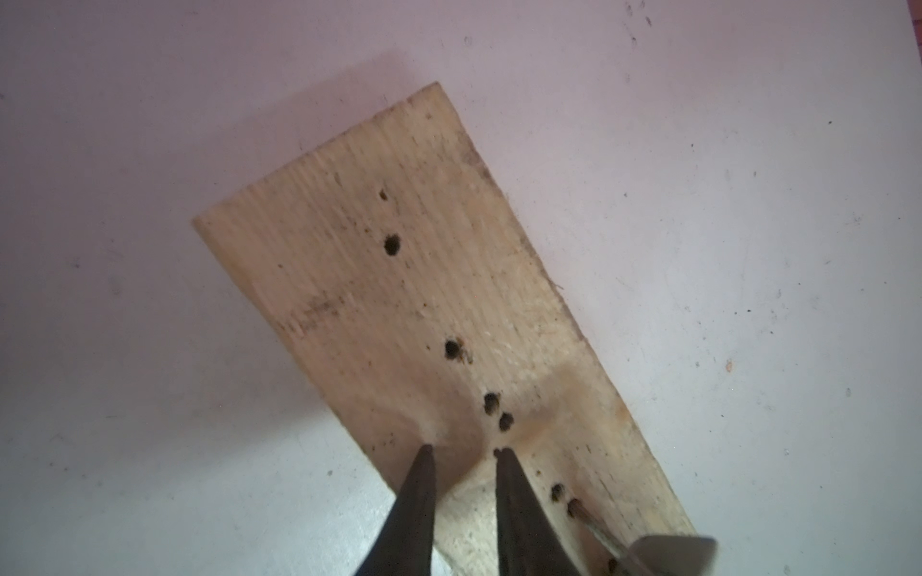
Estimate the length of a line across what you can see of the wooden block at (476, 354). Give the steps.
True span ≈ 8.0 cm
Edge pixels: (348, 429), (564, 304)
Span in the image = √((564 - 348)² + (429 - 304)²) = 250 px
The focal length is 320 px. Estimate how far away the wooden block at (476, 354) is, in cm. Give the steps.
Distance from the camera = focal length × true span / span in the image = 320 × 8.0 / 250 = 10.2 cm
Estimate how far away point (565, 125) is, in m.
0.16
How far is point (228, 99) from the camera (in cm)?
11.8
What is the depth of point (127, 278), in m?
0.11
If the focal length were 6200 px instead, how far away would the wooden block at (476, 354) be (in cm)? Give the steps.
Distance from the camera = focal length × true span / span in the image = 6200 × 8.0 / 250 = 198.4 cm
